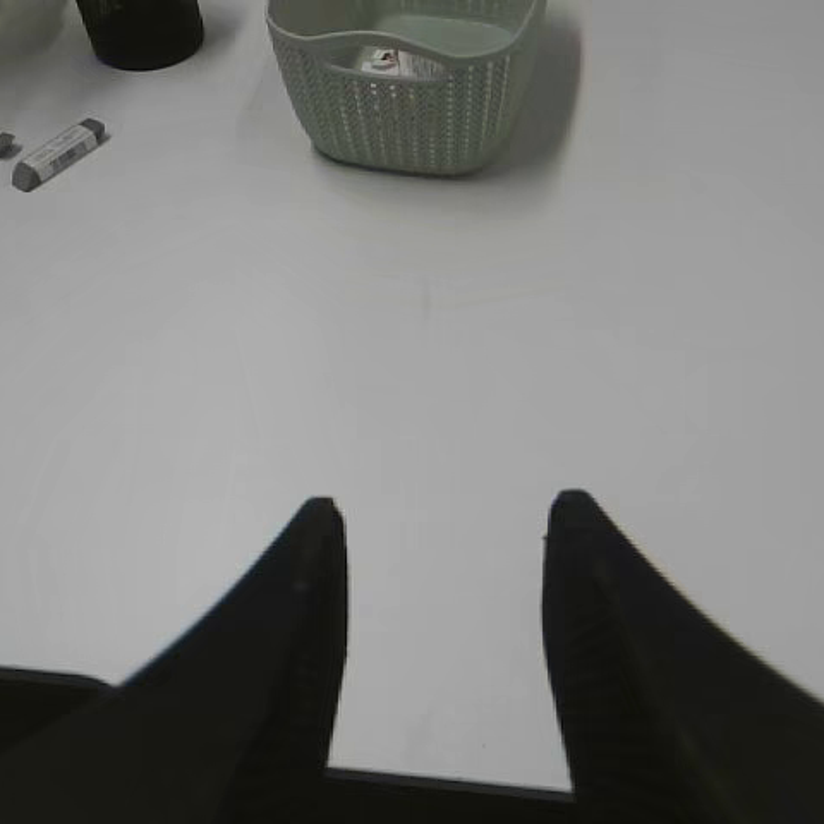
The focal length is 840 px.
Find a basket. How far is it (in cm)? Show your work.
Position in the image: (411, 86)
Endpoints: (287, 87), (526, 87)
Span in the image = 526 − 287 = 239 px
Real span ≈ 13.5 cm
Depth = focal length × real span / span in the image = 840 × 13.5 / 239 = 47.4 cm
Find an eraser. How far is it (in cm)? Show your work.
Position in the image: (64, 150)
Endpoints: (12, 183), (104, 125)
Span in the image = √((104 − 12)² + (183 − 125)²) = 109 px
Real span ≈ 6.5 cm
Depth = focal length × real span / span in the image = 840 × 6.5 / 109 = 50.1 cm
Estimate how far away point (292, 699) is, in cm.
8.3
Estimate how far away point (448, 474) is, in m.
0.385
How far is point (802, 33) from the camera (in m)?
0.601
